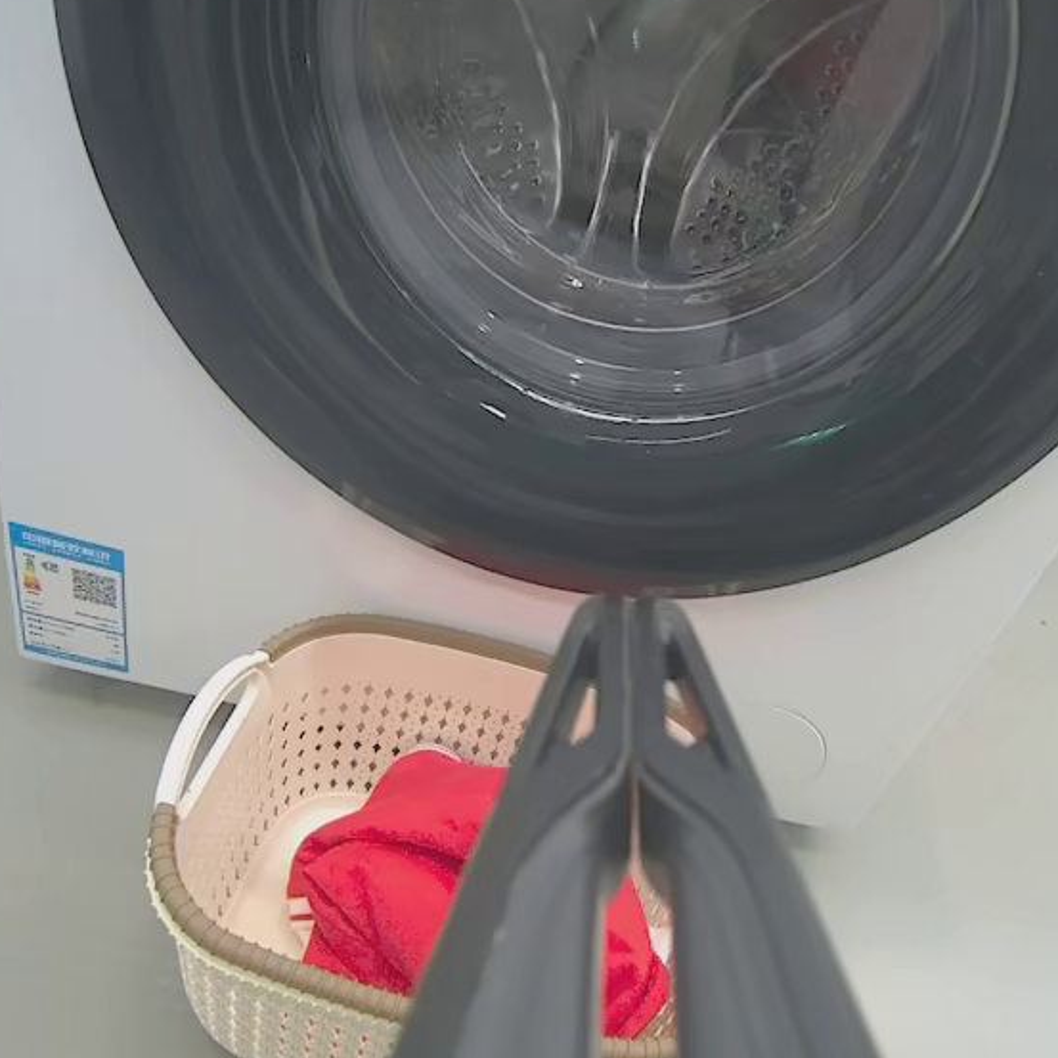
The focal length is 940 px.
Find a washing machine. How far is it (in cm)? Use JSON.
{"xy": [611, 148], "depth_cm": 42.0}
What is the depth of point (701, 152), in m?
0.418
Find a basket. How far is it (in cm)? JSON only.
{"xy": [364, 689], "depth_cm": 51.0}
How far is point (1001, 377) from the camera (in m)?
0.390
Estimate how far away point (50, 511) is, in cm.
47.8
